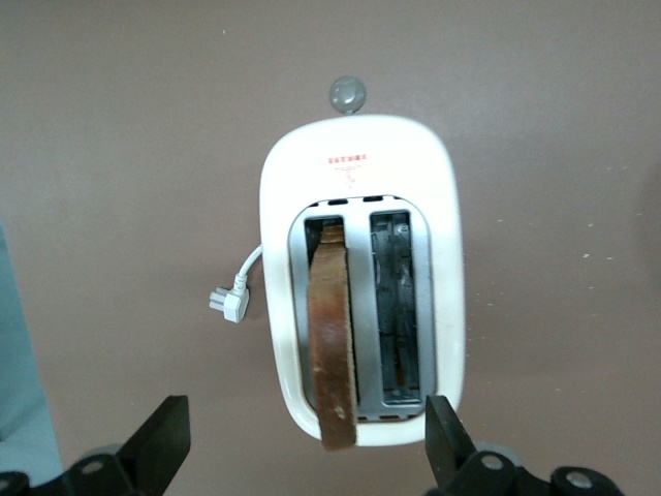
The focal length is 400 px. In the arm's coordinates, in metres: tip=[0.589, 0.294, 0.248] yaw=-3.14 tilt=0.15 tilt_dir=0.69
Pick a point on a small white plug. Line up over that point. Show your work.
Small white plug: pixel (229, 302)
Going straight down, the gripper lands at: (318, 372)
Error right in the picture ~ -0.126 m
Error up in the picture ~ -0.033 m (measured parallel to the ground, though from here the point appears above the landing spot)
Picture right, in the arm's axes = (cos(yaw), sin(yaw)) = (cos(-3.14), sin(-3.14)) = (-1.000, -0.002)
Picture up, in the arm's axes = (-sin(yaw), cos(yaw)) = (0.002, -1.000)
Move = error right * picture right + error up * picture up = -0.126 * (-1.000, -0.002) + (-0.033) * (0.002, -1.000) = (0.126, 0.033) m
New position = tip + move = (0.589, 0.294) + (0.126, 0.033) = (0.715, 0.327) m
Length of the move = sqrt(0.126**2 + 0.033**2) = 0.130 m
Lined up before moving (within 0.02 m)? 0.130 >= 0.02, so no
